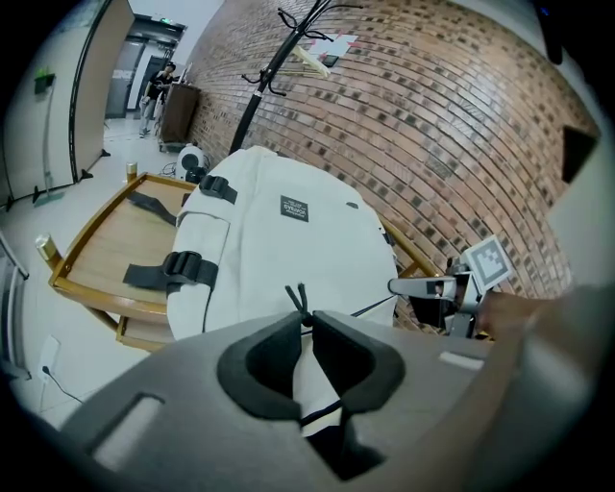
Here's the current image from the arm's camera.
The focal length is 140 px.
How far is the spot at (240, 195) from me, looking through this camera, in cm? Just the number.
19.0
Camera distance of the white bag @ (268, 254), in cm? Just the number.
14.8
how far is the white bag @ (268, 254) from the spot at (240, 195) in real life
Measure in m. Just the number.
0.105
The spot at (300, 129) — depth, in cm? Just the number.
74.6
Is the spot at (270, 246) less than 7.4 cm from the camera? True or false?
False.
